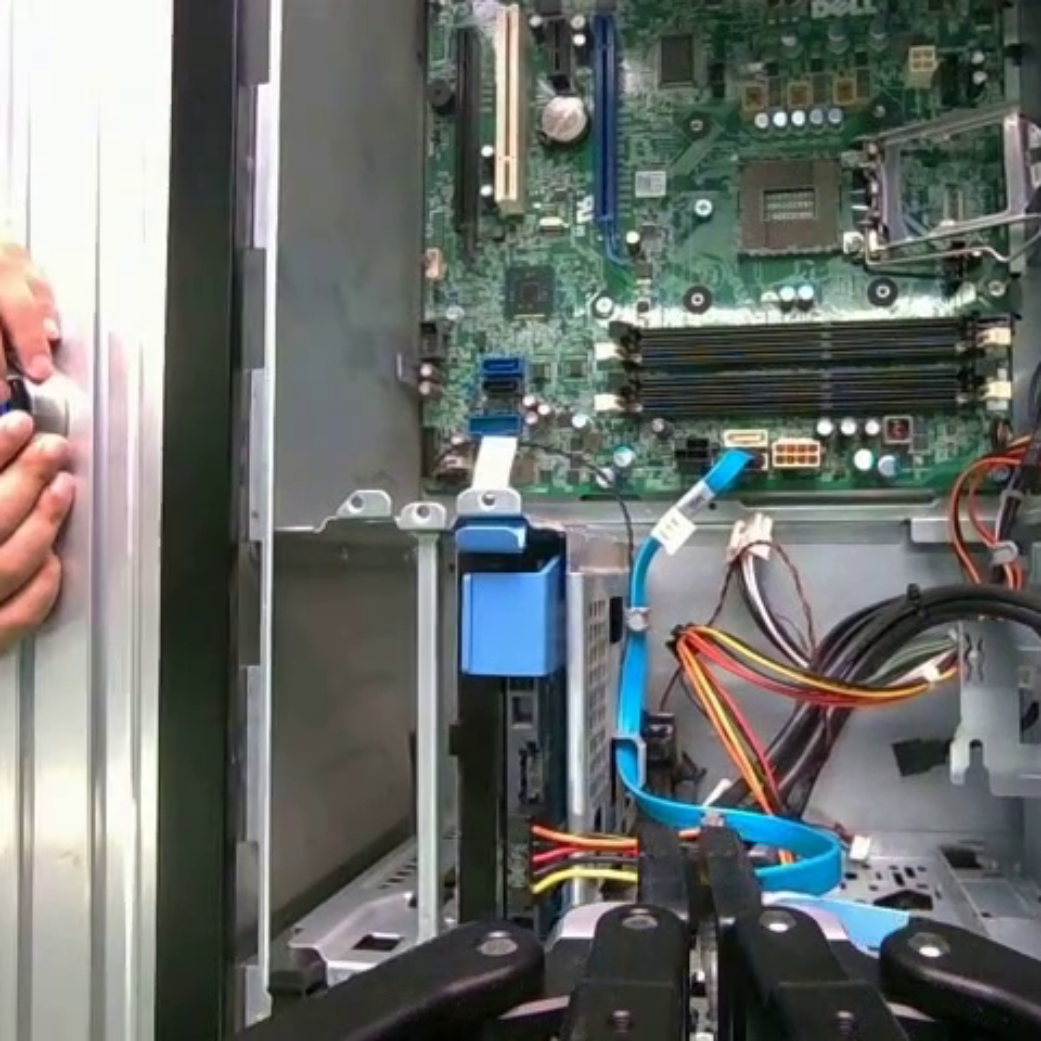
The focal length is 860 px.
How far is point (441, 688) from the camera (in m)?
0.230
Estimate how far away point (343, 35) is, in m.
0.314
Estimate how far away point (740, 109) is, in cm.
36.2
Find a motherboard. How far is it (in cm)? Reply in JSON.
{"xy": [729, 222], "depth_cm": 36.1}
